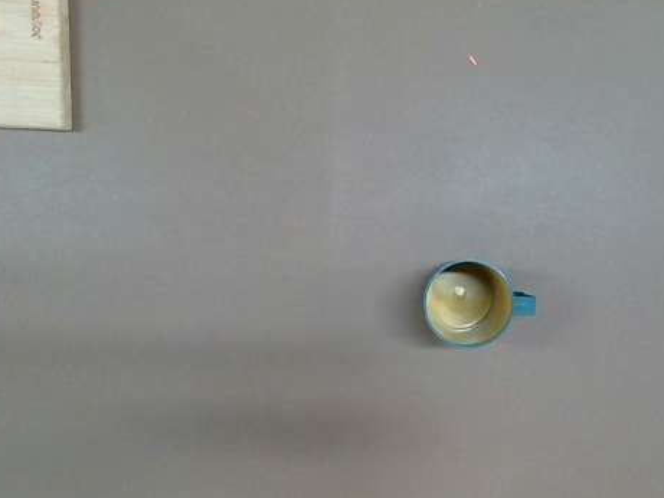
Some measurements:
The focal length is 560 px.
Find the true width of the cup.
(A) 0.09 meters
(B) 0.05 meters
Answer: A
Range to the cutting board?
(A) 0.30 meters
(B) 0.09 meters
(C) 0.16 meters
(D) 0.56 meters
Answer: D
